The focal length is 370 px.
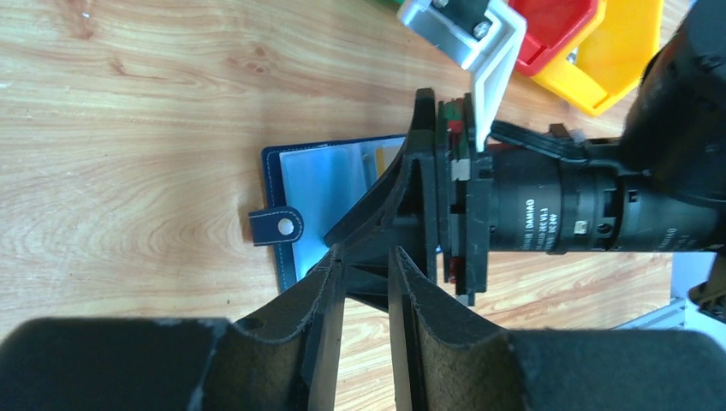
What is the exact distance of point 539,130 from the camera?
0.392 metres

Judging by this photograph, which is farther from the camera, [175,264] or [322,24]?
[322,24]

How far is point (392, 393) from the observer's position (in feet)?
1.001

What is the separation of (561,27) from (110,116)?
32.9 centimetres

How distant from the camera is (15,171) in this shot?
0.174 meters

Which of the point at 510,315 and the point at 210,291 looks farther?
the point at 510,315

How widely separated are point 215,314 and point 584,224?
0.686 ft

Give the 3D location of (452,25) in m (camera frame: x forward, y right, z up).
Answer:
(0.140, 0.031, 0.070)

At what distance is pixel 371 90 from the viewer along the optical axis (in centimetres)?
27.7

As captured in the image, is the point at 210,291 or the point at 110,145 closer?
the point at 110,145

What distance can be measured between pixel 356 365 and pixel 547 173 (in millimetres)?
201

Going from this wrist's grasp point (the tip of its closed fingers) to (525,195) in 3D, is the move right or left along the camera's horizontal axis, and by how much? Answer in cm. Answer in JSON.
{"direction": "right", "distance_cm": 7.2}

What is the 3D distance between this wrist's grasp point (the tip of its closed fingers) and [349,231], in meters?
0.090

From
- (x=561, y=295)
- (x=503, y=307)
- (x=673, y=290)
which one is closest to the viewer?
(x=503, y=307)

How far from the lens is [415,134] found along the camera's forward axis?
6.30 inches

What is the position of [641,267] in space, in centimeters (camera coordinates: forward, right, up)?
(55.1, 40.9, -8.8)

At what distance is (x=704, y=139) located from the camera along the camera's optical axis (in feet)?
0.388

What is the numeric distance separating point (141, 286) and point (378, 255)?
0.437 ft

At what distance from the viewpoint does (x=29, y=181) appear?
17.7cm

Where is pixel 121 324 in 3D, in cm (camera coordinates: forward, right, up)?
(3.3, -2.2, -1.0)

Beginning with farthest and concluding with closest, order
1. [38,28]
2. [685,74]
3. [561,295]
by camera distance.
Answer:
[561,295] → [38,28] → [685,74]

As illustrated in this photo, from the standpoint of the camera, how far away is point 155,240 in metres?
0.207

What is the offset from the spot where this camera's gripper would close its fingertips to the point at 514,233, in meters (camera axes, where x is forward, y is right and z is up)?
(0.024, 0.069, 0.006)

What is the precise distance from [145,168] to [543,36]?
12.45 inches

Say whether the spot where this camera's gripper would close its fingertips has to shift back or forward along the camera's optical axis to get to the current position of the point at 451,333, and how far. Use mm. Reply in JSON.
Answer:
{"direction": "back", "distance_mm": 80}

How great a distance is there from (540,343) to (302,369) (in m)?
0.035

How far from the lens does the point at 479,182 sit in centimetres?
15.4
